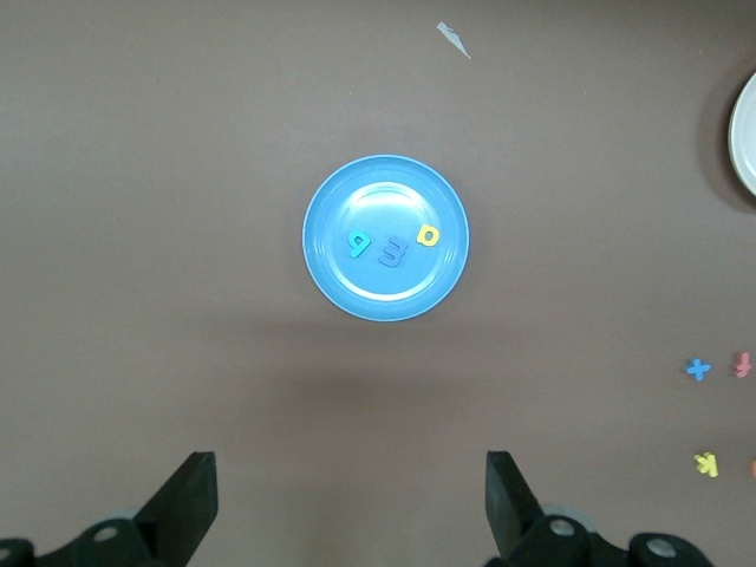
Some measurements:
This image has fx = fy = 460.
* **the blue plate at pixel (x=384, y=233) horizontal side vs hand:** right
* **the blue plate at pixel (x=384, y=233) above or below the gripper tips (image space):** above
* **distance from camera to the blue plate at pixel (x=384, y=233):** 56.1 cm
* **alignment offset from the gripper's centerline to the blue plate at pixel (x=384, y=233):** right 1.3 cm; up 9.5 cm
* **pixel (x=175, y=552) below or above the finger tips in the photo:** below
